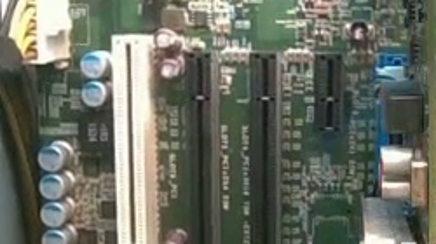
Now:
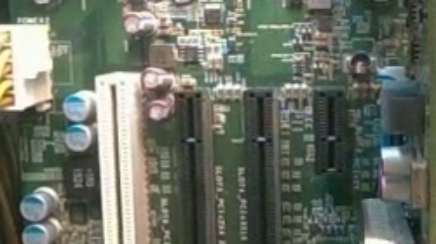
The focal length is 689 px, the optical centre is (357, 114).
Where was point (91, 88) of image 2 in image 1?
[107, 47]
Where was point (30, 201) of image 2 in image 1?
[47, 152]
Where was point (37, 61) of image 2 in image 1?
[58, 20]
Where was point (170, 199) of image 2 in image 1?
[177, 155]
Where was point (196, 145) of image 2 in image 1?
[204, 102]
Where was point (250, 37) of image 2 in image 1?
[256, 4]
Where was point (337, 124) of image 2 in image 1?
[336, 86]
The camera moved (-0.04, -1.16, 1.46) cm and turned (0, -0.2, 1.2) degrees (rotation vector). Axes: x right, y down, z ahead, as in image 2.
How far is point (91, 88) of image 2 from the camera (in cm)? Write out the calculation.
Same point in image 1: (107, 47)
Lens distortion: small
With the camera's turn undone = (107, 47) rotated by (0, 0.2, -1.2) degrees = (108, 52)
Shift in y = 52 − 88 = -36 px
Pixels from centre = 52 − 114 = -62 px
Depth = (focal length × move down − pixels from centre × move ahead) ÷ shift = (689 × (-1.16) − (-62) × 1.46) ÷ (-36) = (-799.24 − (-90.52)) ÷ (-36) = -708.72 ÷ (-36) = 19.7 cm
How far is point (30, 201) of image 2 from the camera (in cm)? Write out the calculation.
Same point in image 1: (47, 152)
Lens distortion: small
With the camera's turn undone = (47, 152) rotated by (0, 0.2, -1.2) degrees = (51, 158)
Shift in y = 158 − 201 = -43 px
Pixels from centre = 158 − 114 = 44 px
Depth = (focal length × move down − pixels from centre × move ahead) ÷ shift = (689 × (-1.16) − 44 × 1.46) ÷ (-43) = (-799.24 − 64.24) ÷ (-43) = -863.48 ÷ (-43) = 20.1 cm
